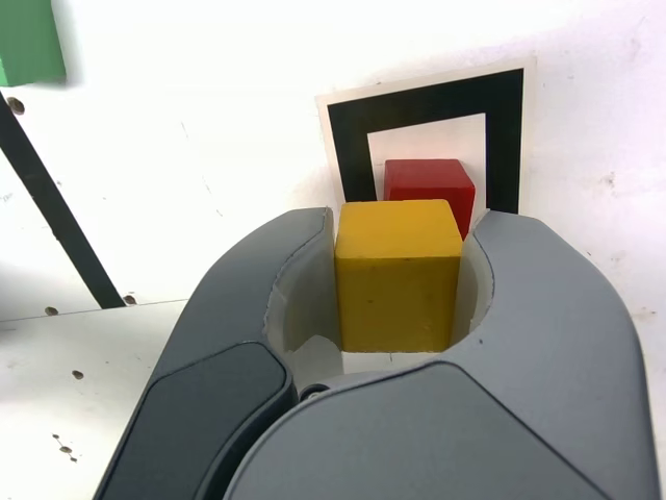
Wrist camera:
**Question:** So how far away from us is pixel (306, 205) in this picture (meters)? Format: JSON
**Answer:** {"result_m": 0.24}

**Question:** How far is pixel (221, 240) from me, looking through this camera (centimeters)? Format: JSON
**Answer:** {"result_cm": 26}

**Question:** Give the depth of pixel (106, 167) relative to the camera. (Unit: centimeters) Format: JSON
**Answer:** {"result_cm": 23}

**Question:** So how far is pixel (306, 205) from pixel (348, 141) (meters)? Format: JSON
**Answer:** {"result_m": 0.05}

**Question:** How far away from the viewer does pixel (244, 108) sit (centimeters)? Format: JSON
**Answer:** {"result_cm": 21}

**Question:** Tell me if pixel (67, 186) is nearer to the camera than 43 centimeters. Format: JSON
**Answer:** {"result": true}

